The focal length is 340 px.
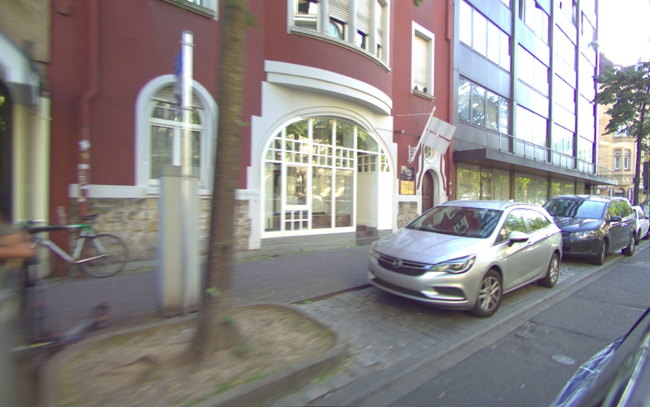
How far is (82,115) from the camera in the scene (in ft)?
17.5

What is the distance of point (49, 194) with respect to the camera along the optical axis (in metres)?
5.21

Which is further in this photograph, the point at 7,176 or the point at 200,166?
the point at 200,166

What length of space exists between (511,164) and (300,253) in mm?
12202

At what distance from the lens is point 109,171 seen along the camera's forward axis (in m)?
5.72

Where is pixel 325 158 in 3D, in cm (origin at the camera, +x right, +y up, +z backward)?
(14, 123, -1062)

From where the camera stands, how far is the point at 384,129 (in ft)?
34.2

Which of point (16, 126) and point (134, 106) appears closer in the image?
point (16, 126)

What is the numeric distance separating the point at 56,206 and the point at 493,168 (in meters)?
16.1

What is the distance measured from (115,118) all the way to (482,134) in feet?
46.1

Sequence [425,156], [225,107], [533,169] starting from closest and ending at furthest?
[225,107], [425,156], [533,169]

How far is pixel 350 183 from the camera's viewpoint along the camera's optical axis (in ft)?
32.3

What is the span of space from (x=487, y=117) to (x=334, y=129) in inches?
402

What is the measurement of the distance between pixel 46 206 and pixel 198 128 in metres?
2.89

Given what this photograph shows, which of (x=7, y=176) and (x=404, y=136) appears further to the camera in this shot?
(x=404, y=136)

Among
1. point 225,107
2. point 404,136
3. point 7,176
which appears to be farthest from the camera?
point 404,136

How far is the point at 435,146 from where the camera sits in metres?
10.4

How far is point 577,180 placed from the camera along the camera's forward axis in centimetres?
2483

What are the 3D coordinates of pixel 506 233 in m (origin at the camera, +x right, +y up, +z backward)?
(3.11, -0.54, -5.62)

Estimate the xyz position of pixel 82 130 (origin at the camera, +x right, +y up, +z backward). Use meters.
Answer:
(-3.79, 1.06, -5.34)

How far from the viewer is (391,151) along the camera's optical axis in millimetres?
10654

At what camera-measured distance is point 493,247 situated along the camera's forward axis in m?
4.53

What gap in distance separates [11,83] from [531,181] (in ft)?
70.5
